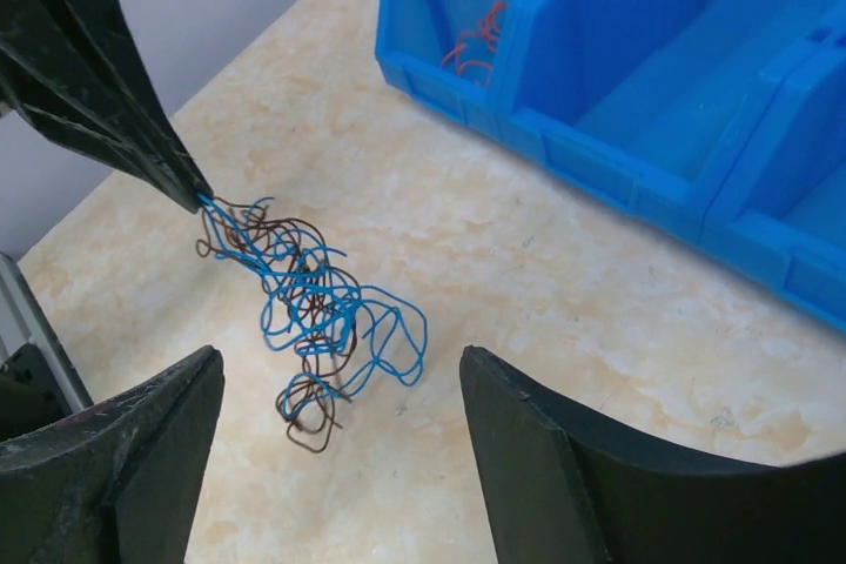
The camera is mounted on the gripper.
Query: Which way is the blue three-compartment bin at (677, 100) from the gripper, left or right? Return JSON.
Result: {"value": "right"}
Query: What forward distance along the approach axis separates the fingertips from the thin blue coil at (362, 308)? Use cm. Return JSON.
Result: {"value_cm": 15.0}
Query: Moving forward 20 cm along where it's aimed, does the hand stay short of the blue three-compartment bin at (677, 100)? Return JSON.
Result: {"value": true}
